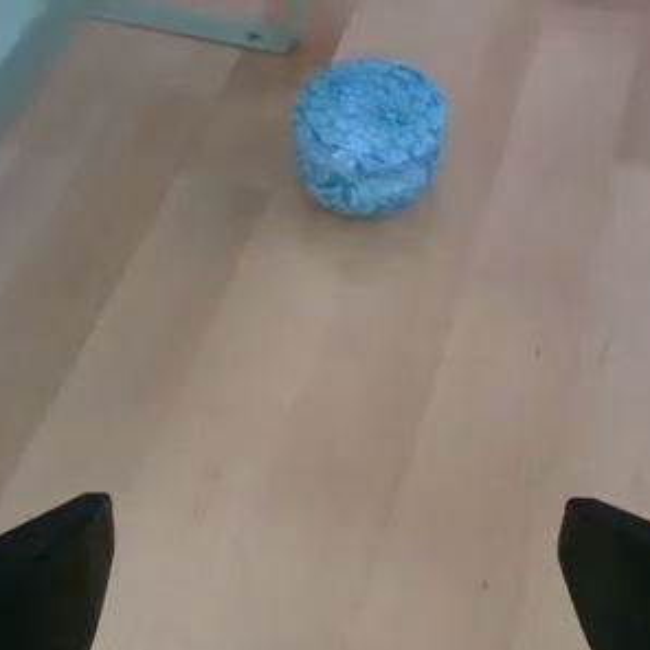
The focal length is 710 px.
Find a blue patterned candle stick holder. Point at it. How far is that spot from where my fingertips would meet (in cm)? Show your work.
Where the fingertips would meet: at (333, 526), depth ≈ 11.0 cm
Blue patterned candle stick holder: at (372, 108), depth ≈ 27.9 cm
Forward = object depth - fingertip depth = 27.9 - 11.0 = 16.9 cm
Right of the fingertips ≈ 3.1 cm
Down from the fingertips ≈ -13.5 cm
Straight-line distance = sqrt(forward^2 + right^2 + down^2) = sqrt(16.9^2 + 3.1^2 + (-13.5)^2) = 21.9 cm
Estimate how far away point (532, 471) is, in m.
0.252
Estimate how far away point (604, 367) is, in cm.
26.7
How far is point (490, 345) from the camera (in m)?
0.276
